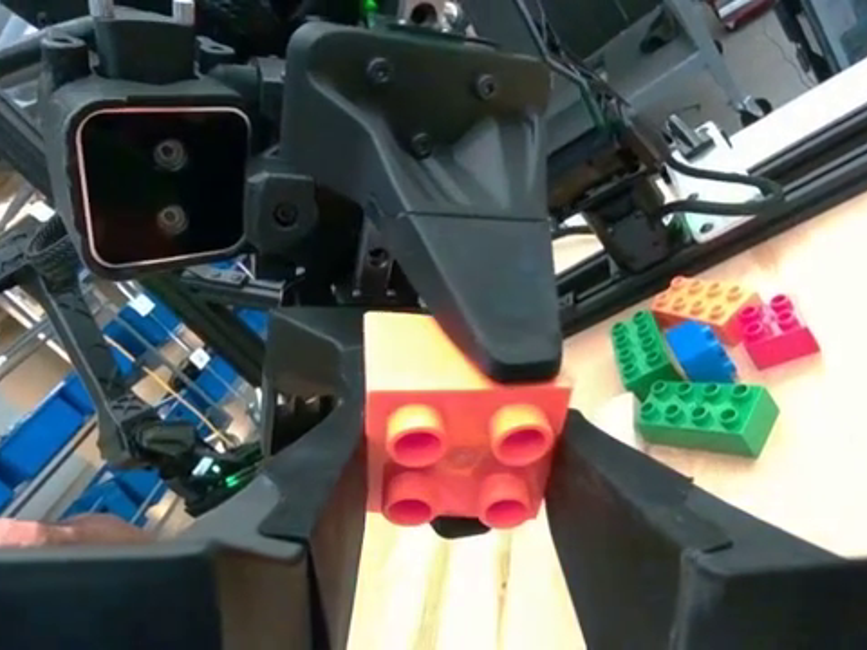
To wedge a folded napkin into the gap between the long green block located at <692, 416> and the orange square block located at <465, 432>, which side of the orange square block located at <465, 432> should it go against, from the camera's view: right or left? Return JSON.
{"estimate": "right"}
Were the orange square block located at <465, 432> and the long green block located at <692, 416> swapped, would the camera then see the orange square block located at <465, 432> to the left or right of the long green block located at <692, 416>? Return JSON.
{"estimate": "right"}
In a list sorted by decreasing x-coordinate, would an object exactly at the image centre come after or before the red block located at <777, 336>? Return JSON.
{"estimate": "after"}
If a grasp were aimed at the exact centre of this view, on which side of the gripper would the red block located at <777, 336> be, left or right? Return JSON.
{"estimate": "right"}
